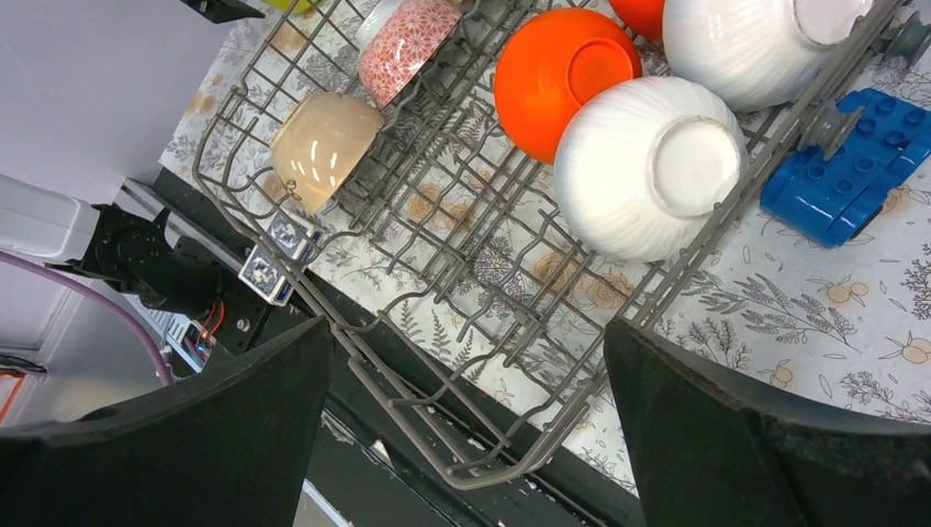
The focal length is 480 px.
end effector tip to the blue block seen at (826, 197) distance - 0.25 metres
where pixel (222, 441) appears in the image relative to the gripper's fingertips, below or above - below
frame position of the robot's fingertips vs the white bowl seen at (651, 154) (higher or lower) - lower
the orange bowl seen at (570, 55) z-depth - 0.30 metres
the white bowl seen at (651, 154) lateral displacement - 0.10 metres right
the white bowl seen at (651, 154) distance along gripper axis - 0.13 metres
